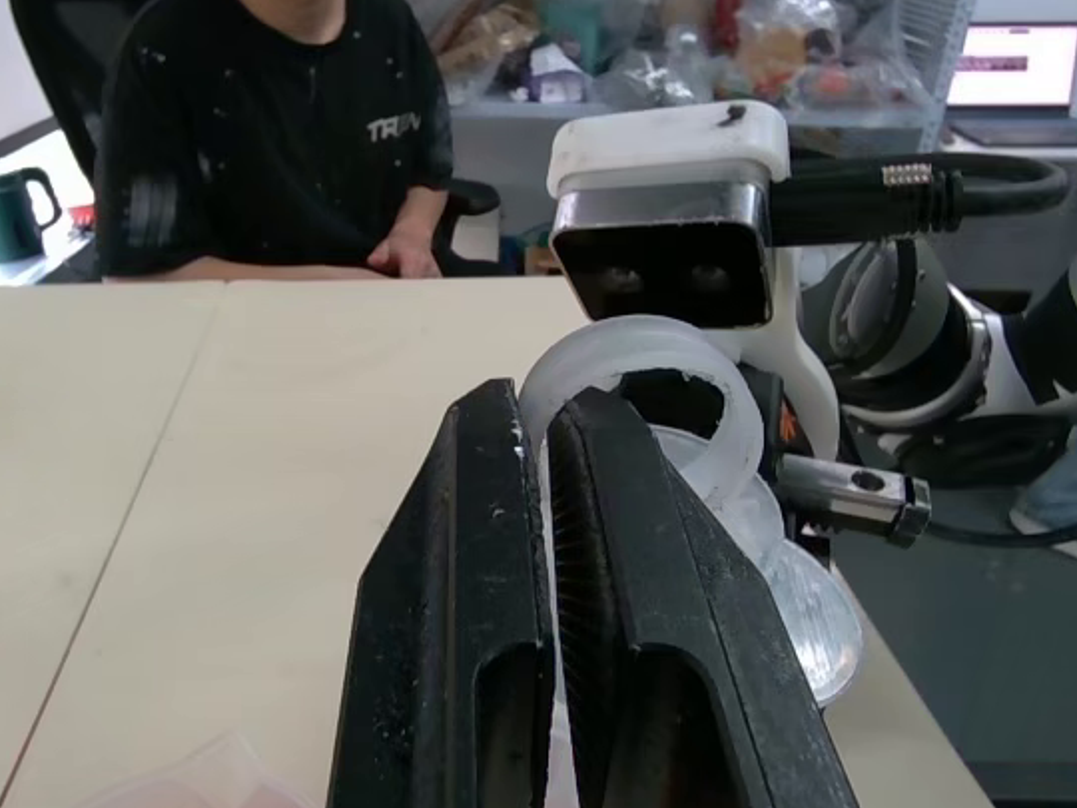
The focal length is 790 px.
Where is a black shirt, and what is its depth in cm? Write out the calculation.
Pixel: (256, 144)
Endpoints: (104, 123), (445, 107)
Span in pixels = √((445 - 104)² + (123 - 107)²) = 341 px
Real span ≈ 40.4 cm
Depth = focal length × real span / span in pixels = 790 × 40.4 / 341 = 93.6 cm
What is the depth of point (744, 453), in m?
0.115
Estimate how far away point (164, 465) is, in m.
0.459
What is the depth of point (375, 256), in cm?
95.1
